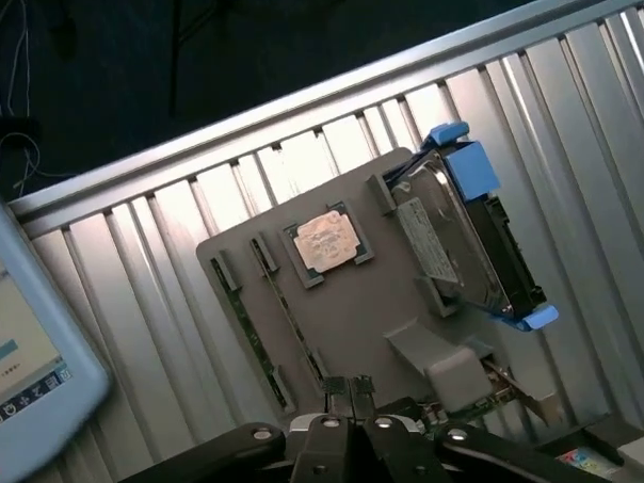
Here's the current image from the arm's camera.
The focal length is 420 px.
How far back from the lens is the surface at (627, 429) in mm?
332mm
Is the surface at (44, 54) or is the surface at (389, 61) the farther one from the camera?
the surface at (44, 54)
What's the front-to-back distance from the surface at (484, 309) to the surface at (231, 36), relative to the camera in mm?
924mm
I want to know how far the surface at (2, 151) is from the camera. In mm, please.
1171mm
How far away does the surface at (572, 113) sit from the point where this was shot in mm?
381mm
Could you work out the distance between the surface at (44, 54) and the surface at (231, 36) in mm?
539mm
From the surface at (627, 429), how far is the surface at (389, 61) in mm?
366mm
